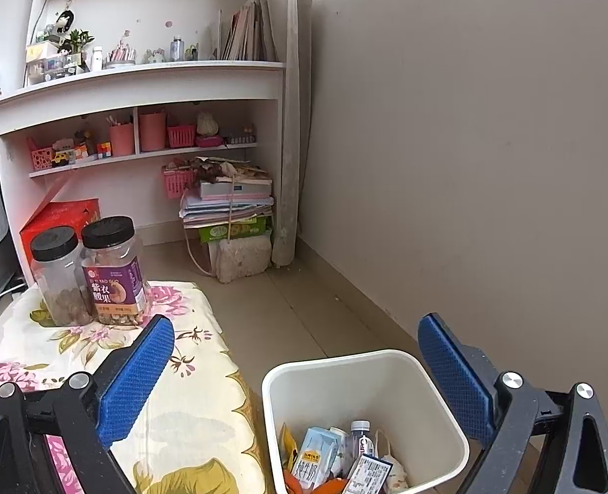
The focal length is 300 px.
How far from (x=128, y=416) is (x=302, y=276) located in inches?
41.66

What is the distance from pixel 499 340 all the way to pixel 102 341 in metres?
0.714

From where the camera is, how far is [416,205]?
0.649 metres

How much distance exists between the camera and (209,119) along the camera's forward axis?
40.59 inches

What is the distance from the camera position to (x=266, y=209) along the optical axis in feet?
3.399

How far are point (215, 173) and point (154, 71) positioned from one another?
40.6cm

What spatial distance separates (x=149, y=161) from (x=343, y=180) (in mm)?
866

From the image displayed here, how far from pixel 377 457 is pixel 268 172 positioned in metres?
0.969

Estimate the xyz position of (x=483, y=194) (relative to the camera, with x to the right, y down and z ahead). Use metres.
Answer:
(0.335, -0.094, 0.482)

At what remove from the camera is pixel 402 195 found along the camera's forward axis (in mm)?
687

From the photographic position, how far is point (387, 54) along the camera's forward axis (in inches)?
24.35

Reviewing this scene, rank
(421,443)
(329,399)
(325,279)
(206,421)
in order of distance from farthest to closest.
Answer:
1. (325,279)
2. (329,399)
3. (421,443)
4. (206,421)

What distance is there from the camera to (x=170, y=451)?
258mm

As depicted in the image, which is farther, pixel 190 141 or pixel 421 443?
pixel 190 141

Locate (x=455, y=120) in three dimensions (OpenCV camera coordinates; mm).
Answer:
(301, -245, 502)

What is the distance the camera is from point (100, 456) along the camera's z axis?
0.042 m

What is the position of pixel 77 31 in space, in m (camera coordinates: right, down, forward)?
(-0.932, -0.875, 0.719)

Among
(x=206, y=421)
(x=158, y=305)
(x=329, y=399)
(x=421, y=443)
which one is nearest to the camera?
(x=206, y=421)

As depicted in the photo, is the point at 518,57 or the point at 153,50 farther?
the point at 153,50

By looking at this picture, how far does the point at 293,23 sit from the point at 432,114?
1.827ft

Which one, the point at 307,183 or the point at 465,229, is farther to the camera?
the point at 307,183

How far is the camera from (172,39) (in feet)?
3.220

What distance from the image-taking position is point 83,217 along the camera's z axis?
2.829 feet
